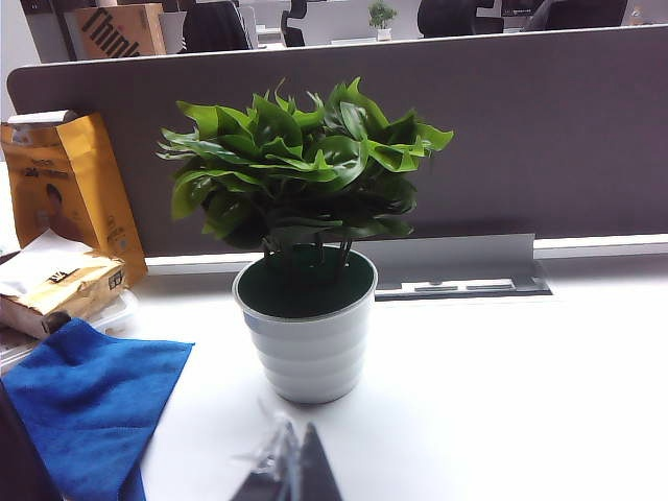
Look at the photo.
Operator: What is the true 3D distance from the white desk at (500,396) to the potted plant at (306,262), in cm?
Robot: Looks like 26.4 cm.
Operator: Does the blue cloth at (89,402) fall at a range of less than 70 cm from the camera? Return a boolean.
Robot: True
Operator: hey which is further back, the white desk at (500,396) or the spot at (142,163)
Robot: The spot at (142,163), it's more distant.
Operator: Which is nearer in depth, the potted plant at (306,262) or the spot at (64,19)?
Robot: The potted plant at (306,262) is nearer the lens.
